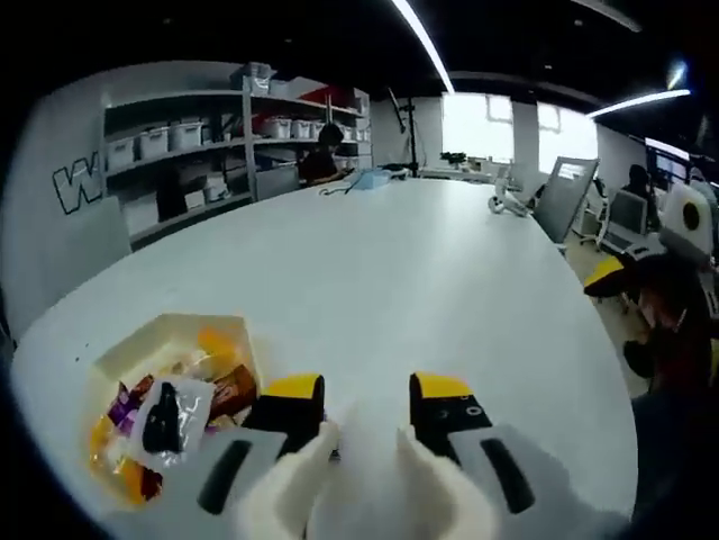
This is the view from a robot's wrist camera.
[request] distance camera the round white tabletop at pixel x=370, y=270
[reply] 0.3 metres
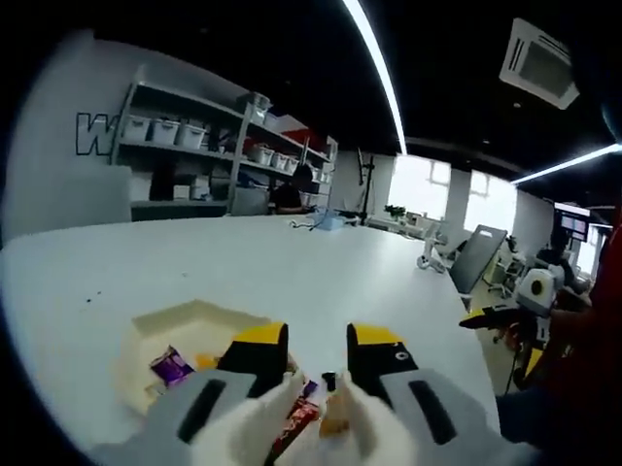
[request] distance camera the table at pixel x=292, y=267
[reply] 0.6 metres
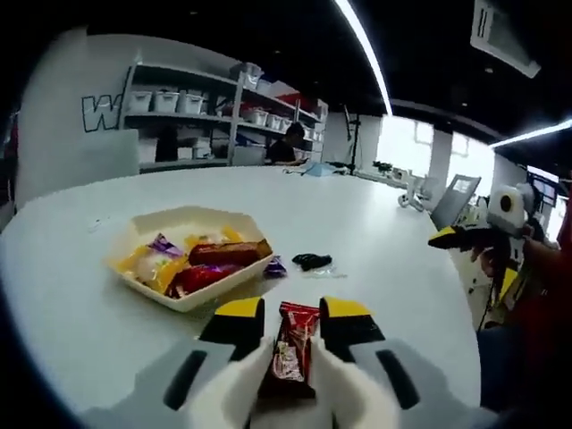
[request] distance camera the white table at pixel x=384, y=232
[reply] 0.4 metres
